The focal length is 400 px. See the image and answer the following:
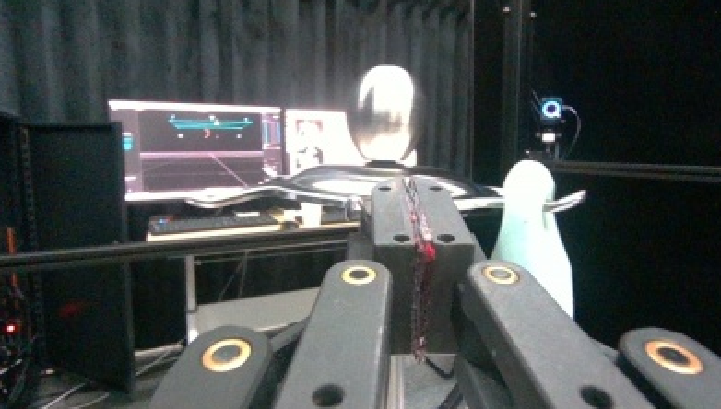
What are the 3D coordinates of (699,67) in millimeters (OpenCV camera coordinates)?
(872, -353, 999)

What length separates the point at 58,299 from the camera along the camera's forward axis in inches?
63.10

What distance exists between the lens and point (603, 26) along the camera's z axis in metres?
1.21

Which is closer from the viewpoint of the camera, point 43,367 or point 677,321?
point 677,321

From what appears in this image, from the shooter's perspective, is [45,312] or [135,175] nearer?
[135,175]

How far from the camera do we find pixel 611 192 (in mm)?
1242

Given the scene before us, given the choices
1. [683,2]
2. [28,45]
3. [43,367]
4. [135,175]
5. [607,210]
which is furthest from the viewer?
[43,367]

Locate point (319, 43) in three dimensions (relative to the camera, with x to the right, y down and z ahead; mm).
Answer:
(-206, -819, 2024)

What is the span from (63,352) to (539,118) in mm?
2057

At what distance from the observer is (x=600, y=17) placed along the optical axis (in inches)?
47.91

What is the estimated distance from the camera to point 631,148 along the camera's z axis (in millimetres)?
1176

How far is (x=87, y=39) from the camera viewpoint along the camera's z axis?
161.7 centimetres

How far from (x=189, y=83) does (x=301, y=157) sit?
65.8 centimetres

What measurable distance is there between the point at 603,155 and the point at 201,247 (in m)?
1.24

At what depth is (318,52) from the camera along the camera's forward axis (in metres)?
2.03

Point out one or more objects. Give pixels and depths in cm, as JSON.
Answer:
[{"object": "pale sheet", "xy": [312, 139], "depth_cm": 165.5}]

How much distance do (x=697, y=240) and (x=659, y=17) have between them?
2.033ft

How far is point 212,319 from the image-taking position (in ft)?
5.12
